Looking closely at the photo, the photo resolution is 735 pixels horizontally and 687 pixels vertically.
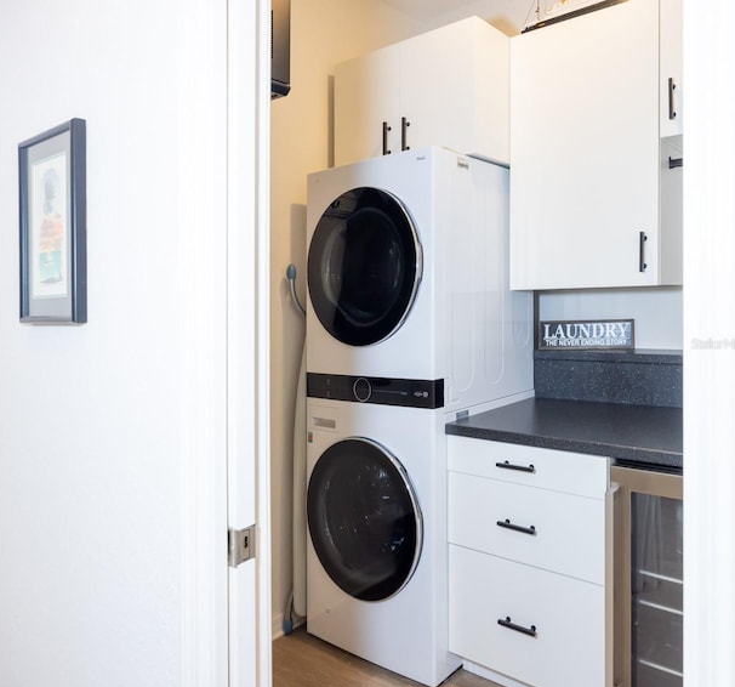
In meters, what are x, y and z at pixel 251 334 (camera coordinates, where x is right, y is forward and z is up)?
(-0.19, 1.06, 0.02)

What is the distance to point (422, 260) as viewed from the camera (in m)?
2.14

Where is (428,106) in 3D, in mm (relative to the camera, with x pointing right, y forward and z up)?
(235, 2452, 910)

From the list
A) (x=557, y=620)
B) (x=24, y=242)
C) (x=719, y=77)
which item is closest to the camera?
(x=719, y=77)

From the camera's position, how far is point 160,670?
1.10m

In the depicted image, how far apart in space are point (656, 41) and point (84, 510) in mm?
2219

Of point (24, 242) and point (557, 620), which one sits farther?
point (557, 620)

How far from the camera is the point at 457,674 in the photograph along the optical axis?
2283 millimetres

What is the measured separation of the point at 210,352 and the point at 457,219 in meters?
1.45

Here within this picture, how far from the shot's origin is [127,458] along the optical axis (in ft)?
3.84

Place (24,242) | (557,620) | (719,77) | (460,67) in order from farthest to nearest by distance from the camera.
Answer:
(460,67) → (557,620) → (24,242) → (719,77)

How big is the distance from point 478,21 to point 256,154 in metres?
1.62

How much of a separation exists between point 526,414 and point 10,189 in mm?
1800

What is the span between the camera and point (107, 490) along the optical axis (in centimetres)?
123

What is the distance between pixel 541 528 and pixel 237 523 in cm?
126

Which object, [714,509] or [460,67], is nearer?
[714,509]

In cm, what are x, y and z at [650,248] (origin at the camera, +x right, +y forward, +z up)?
(97, 219, 32)

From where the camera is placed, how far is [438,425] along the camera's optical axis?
2161 millimetres

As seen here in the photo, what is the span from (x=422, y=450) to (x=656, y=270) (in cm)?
100

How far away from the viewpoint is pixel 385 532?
2272 millimetres

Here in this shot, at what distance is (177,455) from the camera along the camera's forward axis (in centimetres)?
105

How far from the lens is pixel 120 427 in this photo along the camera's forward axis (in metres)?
1.19

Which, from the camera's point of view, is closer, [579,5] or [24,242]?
[24,242]
